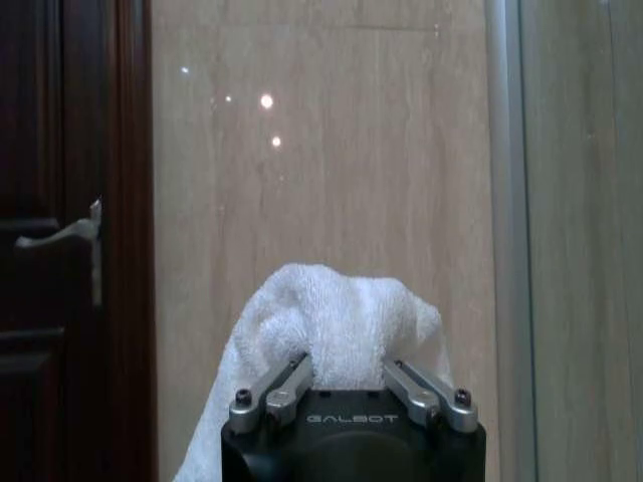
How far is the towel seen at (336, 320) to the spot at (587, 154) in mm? 411mm
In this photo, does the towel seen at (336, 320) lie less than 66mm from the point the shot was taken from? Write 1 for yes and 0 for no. 0
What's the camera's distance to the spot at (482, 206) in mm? 419mm
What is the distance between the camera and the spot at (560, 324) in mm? 415mm
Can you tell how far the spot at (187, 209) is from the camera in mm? 418mm
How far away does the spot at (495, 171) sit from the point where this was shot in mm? 420mm
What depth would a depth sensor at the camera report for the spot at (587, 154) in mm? 391mm
